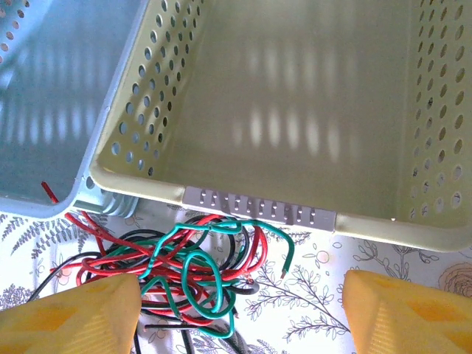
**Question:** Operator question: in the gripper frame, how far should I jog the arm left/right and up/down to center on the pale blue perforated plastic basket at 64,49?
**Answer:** left by 19.0cm, then up by 6.6cm

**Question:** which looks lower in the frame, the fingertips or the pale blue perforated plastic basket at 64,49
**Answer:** the fingertips

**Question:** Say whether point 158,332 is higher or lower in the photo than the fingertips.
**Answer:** lower

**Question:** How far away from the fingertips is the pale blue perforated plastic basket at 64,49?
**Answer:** about 34.0cm

